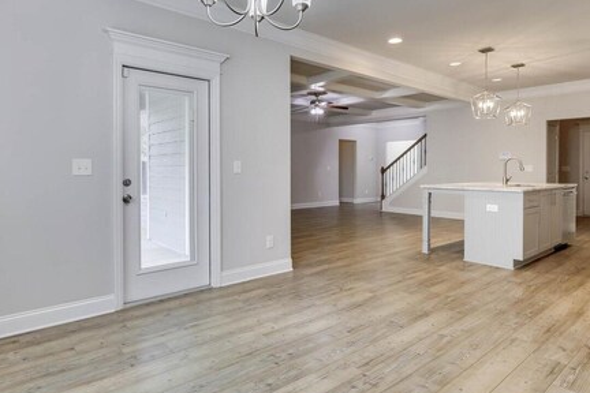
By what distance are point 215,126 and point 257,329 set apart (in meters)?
1.90

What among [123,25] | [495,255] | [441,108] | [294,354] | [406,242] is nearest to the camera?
[294,354]

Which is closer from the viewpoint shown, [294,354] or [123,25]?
[294,354]

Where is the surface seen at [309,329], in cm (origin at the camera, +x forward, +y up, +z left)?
(289, -95, -11)

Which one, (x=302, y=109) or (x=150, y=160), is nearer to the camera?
(x=150, y=160)

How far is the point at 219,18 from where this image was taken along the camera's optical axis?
12.2 feet

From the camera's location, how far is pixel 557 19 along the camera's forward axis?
3.98m

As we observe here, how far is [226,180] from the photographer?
12.8ft

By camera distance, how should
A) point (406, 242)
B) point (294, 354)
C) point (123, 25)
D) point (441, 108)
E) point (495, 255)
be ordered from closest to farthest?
point (294, 354) < point (123, 25) < point (495, 255) < point (406, 242) < point (441, 108)

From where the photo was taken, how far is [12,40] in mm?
2742

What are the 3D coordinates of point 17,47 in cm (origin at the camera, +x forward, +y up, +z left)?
(276, 104, 192)

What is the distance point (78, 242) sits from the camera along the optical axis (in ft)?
10.1

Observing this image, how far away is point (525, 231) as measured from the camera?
441 centimetres

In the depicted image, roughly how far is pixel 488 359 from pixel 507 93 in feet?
22.5

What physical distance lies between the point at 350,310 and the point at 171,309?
146cm

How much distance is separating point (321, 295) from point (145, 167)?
192cm

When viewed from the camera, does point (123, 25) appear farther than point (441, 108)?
No

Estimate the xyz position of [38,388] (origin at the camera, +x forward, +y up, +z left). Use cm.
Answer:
(218, -101, 135)

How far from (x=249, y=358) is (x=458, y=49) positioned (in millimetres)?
4608

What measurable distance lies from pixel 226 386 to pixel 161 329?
0.95 m

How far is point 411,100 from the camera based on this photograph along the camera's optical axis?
26.8ft

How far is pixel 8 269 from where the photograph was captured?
2806 mm

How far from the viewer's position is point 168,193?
11.9 ft
